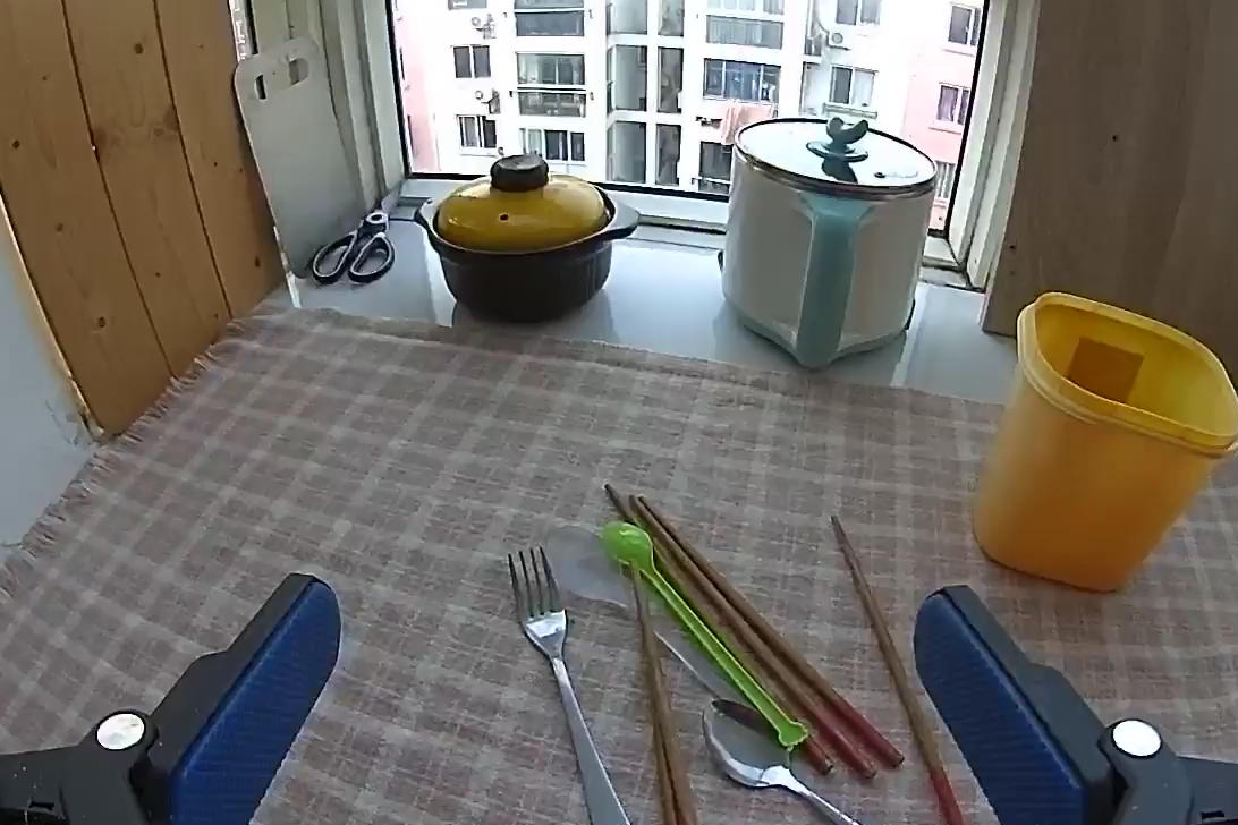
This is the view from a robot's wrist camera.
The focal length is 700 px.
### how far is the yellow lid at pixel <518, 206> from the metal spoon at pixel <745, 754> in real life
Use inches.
17.1 in

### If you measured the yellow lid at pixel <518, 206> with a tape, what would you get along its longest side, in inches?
5.5 in

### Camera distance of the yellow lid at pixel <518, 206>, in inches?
21.7 in

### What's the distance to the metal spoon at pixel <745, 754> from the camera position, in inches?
11.4 in

